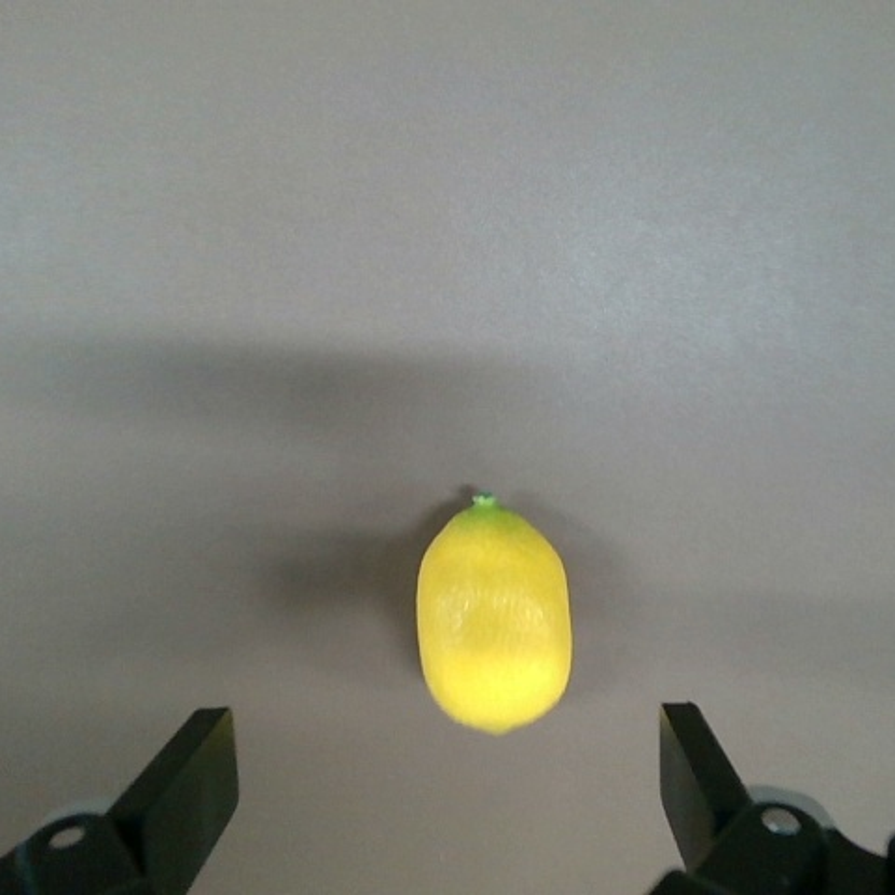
<question>How far into the scene is the lemon, counting from the camera?</question>
<answer>The camera is separated from the lemon by 248 mm.</answer>
<question>What's the end-to-end length of the lemon?</question>
<answer>Measured along its longest side, the lemon is about 88 mm.</answer>
<question>Teleop here, how wide is the lemon so I can set the jaws?</question>
<answer>The span of the lemon from edge to edge is 54 mm.</answer>
